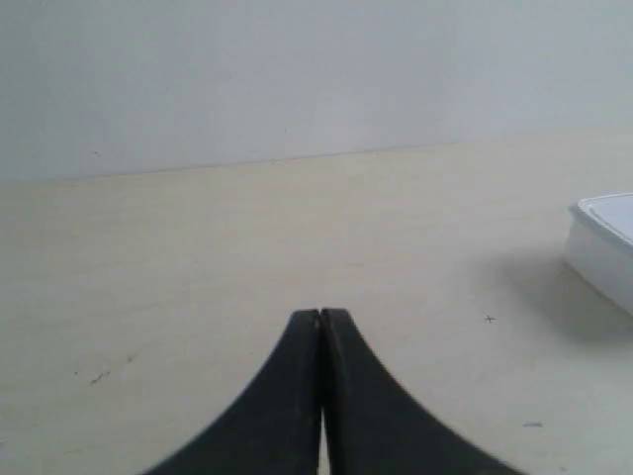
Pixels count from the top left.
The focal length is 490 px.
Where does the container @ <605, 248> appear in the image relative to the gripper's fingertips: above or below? Above.
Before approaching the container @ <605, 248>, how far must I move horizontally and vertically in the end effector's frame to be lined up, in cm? Right by 26.9 cm and down by 11.7 cm.
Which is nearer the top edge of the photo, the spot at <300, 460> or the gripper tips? The gripper tips.
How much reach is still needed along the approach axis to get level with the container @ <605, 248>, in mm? 317 mm.
